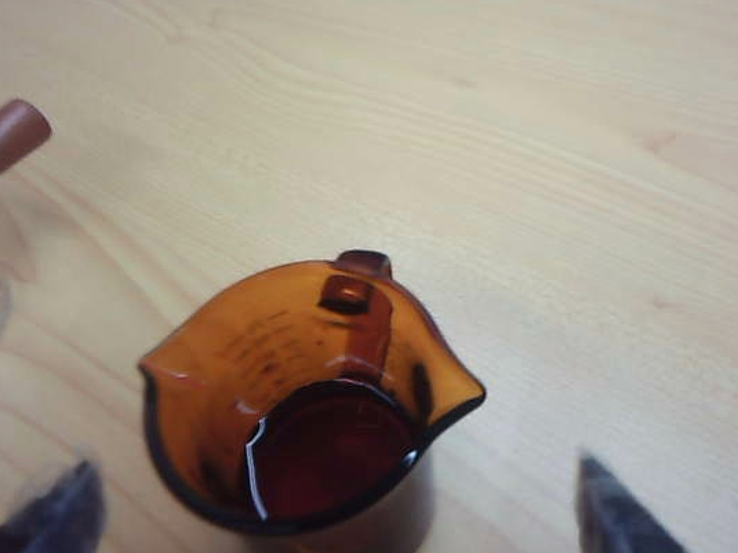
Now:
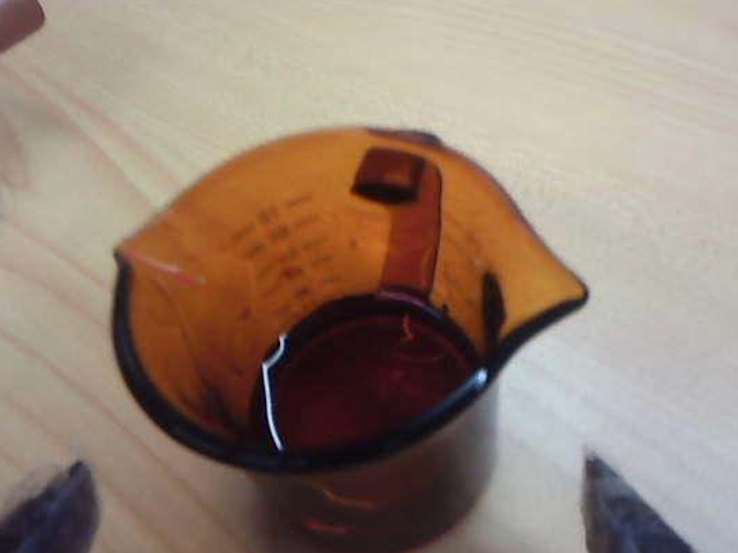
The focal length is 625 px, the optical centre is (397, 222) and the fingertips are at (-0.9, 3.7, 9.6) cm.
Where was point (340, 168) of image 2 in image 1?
[308, 290]
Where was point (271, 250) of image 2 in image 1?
[255, 353]
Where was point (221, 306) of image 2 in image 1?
[217, 401]
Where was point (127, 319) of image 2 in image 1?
[156, 423]
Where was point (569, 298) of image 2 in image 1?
[474, 397]
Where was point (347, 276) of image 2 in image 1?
[314, 367]
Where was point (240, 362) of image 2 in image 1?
[230, 443]
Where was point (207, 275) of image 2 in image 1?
[208, 377]
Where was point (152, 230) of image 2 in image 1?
[168, 347]
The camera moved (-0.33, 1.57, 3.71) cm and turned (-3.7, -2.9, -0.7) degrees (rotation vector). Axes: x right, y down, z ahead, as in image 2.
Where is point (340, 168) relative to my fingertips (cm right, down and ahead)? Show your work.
In image 1: (308, 290)
Lens distortion: small
With the camera's turn undone = (308, 290) rotated by (3.7, 2.9, 0.7) degrees = (340, 248)
Disparity in y = 248 - 168 = 80 px
Pixels from centre = 248 - 222 = 26 px
Depth = (focal length * move down - pixels from centre * move ahead) / disparity = (625 * 1.57 - 26 * 3.71) / 80 = (981.25 - 96.46) / 80 = 884.79 / 80 = 11.1 cm
Right of the camera = (x - centre x) * depth / focal length = (340 - 397) * 11.1 / 625 = -1.0 cm
Down from the camera = (y - centre y) * depth / focal length = (168 - 222) * 11.1 / 625 = -1.0 cm
Offset = (right, down, depth) - fingertips = (-1.0, -1.0, 11.1) - (-0.9, 3.7, 9.6) = (-0.1, -4.7, 1.5) cm
Between the fingers? no
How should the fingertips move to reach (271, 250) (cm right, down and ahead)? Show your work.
In image 1: (255, 353)
Lens distortion: small
With the camera's turn undone = (255, 353) rotated by (3.7, 2.9, 0.7) degrees = (288, 309)
Disparity in y = 309 - 250 = 59 px
Pixels from centre = 309 - 222 = 87 px
Depth = (focal length * move down - pixels from centre * move ahead) / disparity = (625 * 1.57 - 87 * 3.71) / 59 = (981.25 - 322.77) / 59 = 658.48 / 59 = 11.2 cm
Right of the camera = (x - centre x) * depth / focal length = (271 - 397) * 11.2 / 625 = -2.3 cm
Down from the camera = (y - centre y) * depth / focal length = (250 - 222) * 11.2 / 625 = 0.5 cm
Offset = (right, down, depth) - fingertips = (-2.3, 0.5, 11.2) - (-0.9, 3.7, 9.6) = (-1.4, -3.2, 1.6) cm
Between the fingers? no
